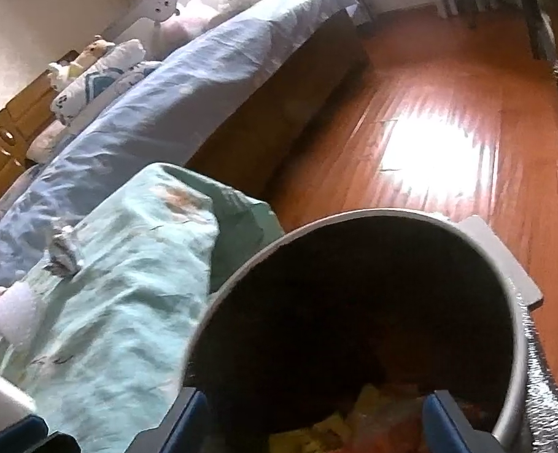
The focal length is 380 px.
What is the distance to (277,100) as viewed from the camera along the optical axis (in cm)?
121.9

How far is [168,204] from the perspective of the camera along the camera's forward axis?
1.282ft

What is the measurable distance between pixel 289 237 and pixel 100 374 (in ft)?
0.513

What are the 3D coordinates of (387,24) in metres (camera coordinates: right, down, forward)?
(0.666, -1.369, 2.173)

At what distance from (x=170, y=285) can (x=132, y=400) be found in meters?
0.113

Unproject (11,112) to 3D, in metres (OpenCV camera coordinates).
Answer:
(-1.958, -0.936, 2.192)

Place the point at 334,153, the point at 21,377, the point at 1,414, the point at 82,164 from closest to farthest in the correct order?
the point at 1,414 → the point at 21,377 → the point at 82,164 → the point at 334,153

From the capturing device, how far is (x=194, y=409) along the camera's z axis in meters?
0.099

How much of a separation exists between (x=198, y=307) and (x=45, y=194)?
59.8cm

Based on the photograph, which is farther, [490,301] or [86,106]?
[86,106]

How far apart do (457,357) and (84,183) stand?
75.0 centimetres

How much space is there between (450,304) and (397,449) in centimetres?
9.9

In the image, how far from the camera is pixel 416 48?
1.657 m

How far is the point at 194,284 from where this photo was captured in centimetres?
31.5

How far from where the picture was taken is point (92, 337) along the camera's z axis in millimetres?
240

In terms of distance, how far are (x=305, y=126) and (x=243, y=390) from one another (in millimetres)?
1342

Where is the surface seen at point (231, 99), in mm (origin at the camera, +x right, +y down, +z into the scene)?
(-136, -361, 1025)

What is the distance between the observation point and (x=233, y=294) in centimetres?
25.9

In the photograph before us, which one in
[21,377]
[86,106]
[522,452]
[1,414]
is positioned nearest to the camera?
[522,452]

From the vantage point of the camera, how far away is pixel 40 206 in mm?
673

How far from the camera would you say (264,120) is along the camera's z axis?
1.177 meters

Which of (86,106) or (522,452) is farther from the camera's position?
(86,106)
